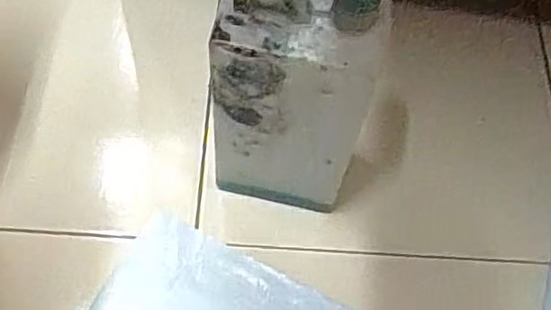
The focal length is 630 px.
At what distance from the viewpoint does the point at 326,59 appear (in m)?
0.332

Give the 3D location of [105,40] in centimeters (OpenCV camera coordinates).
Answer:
(-19.1, -12.9, 69.5)

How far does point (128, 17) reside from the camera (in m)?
0.663

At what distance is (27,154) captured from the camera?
75.4 centimetres

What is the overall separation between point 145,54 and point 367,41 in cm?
41.4

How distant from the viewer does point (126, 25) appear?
67.3 cm

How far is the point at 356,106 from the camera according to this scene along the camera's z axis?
1.196 ft

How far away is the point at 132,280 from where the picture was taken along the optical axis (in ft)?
1.535

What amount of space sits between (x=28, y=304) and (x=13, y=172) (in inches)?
11.09

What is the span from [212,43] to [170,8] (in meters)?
0.319

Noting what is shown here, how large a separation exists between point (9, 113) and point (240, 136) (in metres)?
0.433

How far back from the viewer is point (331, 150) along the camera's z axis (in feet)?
1.367

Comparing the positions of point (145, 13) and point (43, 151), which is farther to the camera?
point (43, 151)

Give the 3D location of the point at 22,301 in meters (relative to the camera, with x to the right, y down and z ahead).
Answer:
(-0.208, 0.120, 0.511)

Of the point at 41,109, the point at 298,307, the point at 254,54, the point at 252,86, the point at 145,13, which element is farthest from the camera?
the point at 41,109

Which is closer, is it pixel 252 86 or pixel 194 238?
pixel 252 86

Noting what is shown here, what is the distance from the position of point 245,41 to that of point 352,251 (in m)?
0.221

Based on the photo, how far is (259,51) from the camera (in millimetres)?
335

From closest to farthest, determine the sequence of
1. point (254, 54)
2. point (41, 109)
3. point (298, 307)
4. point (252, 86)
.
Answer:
point (254, 54)
point (252, 86)
point (298, 307)
point (41, 109)

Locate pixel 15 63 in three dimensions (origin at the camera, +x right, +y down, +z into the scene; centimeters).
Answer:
(-30.2, -10.6, 71.6)

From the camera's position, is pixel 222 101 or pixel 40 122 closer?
pixel 222 101

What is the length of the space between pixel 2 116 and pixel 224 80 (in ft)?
1.571

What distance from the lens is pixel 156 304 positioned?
46.0 centimetres
